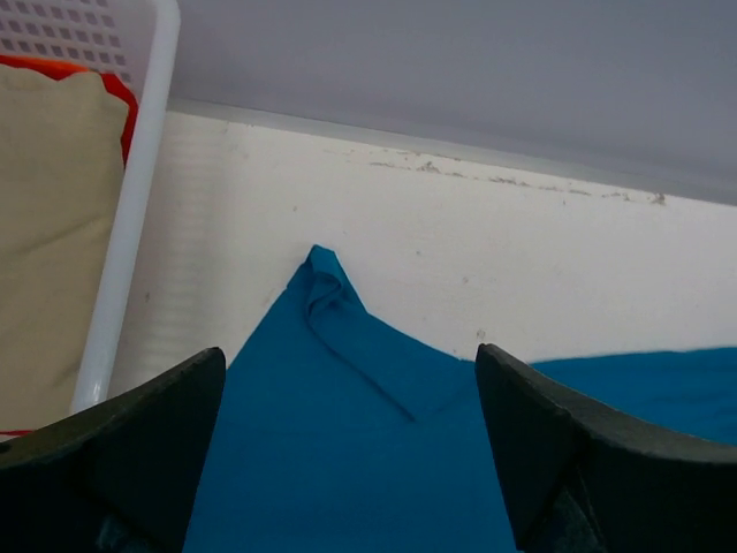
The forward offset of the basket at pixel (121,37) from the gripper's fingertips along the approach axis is 21.7 centimeters.
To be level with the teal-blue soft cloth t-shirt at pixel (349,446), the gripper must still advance 4.0 centimeters.
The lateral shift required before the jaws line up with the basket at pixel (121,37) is 14.9 centimeters left.
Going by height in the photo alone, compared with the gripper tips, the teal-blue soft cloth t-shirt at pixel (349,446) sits lower.
